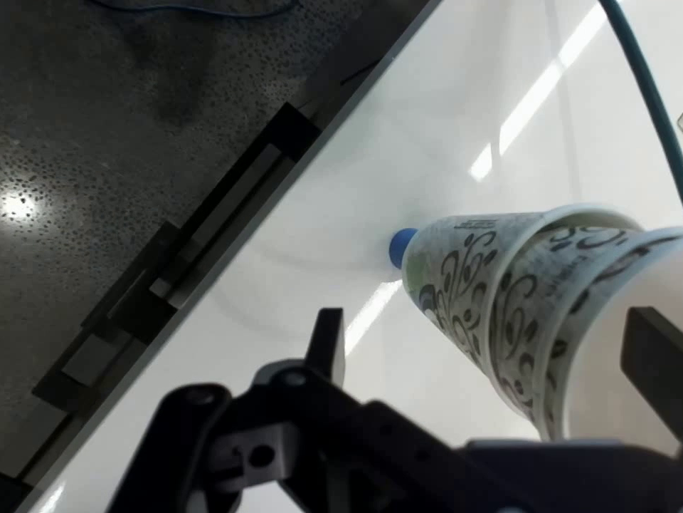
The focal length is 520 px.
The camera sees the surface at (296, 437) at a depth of 11.2 cm.
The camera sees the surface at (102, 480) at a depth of 31.9 cm.
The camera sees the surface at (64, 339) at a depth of 113.2 cm.
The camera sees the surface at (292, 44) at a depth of 114.8 cm.
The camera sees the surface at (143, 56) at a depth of 108.6 cm.
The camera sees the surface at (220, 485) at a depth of 11.3 cm.
